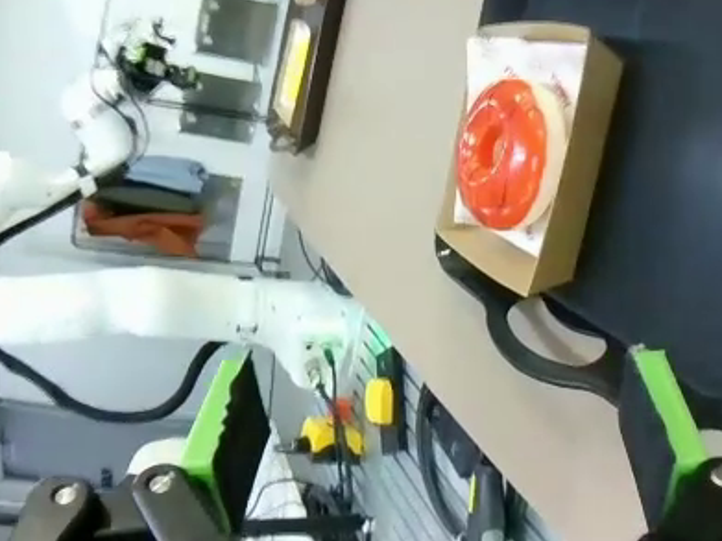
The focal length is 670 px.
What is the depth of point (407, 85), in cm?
64.3
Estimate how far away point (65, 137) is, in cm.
386.6
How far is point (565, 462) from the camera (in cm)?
34.9
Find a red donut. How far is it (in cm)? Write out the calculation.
Position in the image: (512, 132)
Opposite edges: (489, 227), (529, 83)
Size in the image = sqrt((529 - 489)^2 + (227 - 83)^2) = 149 px
Actual size ≈ 8.6 cm
Distance = focal length * actual size / size in the image = 670 * 8.6 / 149 = 38.7 cm
